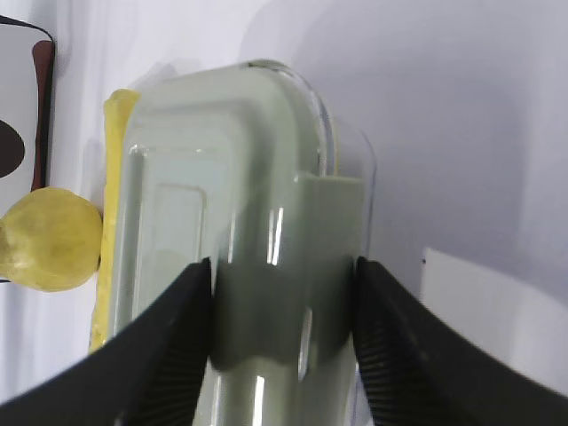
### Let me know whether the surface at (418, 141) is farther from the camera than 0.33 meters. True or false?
false

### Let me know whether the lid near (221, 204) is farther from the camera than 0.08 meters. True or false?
true

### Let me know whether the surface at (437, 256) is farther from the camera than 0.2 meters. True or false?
false

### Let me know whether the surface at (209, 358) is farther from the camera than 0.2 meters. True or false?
false

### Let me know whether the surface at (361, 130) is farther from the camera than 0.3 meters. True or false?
false

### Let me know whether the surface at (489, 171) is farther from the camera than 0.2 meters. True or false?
false

